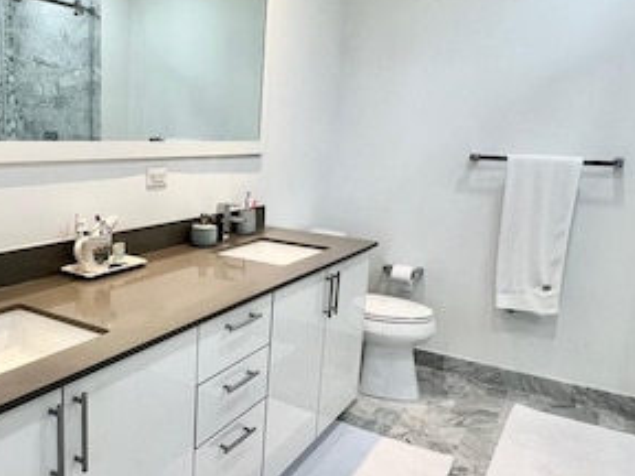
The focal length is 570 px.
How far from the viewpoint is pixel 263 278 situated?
1.84 m

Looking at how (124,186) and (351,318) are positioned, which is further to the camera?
(351,318)

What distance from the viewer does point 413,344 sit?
2.98m

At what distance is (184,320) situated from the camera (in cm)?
137

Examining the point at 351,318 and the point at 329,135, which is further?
the point at 329,135

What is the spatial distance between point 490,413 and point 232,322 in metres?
1.86

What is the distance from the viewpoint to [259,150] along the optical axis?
8.81 feet

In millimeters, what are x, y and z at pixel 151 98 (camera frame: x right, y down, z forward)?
(-665, -549, 2173)

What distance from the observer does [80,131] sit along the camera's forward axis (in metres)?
1.82

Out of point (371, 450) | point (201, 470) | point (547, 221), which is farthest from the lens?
point (547, 221)

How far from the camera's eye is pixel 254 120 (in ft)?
8.69

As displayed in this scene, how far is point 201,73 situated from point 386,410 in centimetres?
181

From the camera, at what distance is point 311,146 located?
10.5ft

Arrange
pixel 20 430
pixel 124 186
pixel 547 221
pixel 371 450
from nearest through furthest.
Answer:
pixel 20 430 < pixel 124 186 < pixel 371 450 < pixel 547 221

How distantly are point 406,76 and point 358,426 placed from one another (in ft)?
6.00

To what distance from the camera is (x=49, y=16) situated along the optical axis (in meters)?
1.84

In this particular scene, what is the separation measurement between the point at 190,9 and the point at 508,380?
7.97 feet

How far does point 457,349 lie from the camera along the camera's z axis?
335 cm

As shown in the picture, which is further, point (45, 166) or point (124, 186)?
point (124, 186)

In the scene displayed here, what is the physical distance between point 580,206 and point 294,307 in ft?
5.68

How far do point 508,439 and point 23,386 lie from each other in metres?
2.35

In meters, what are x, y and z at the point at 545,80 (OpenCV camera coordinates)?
(1.02, -0.74, 3.02)

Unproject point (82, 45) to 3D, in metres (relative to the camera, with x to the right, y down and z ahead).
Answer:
(-0.85, -0.69, 1.94)
